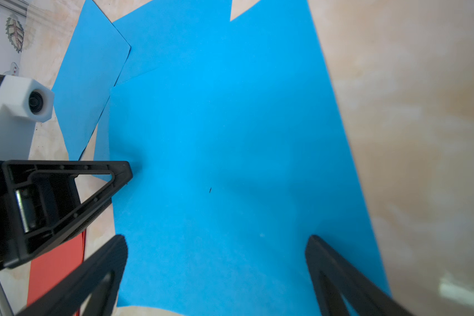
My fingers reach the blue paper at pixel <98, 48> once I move 7 inches to the left, 3 inches up and 9 inches forward.
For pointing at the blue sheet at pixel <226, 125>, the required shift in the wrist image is up.
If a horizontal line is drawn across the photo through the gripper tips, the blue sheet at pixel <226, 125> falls above it.
